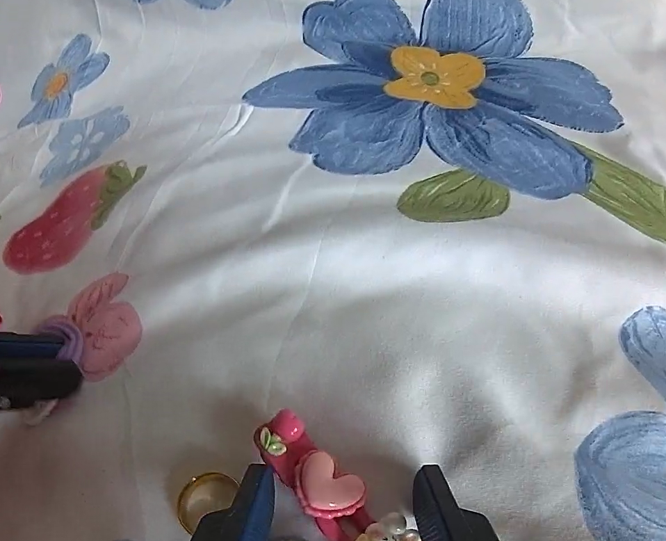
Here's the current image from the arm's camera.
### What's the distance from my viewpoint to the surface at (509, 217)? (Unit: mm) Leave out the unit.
195

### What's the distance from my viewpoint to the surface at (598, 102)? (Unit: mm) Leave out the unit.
266

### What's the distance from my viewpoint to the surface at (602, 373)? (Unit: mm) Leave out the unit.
132

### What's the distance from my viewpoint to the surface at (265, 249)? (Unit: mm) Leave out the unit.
187

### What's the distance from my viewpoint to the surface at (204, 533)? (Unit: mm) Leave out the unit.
77

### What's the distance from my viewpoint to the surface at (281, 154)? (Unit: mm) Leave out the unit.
255

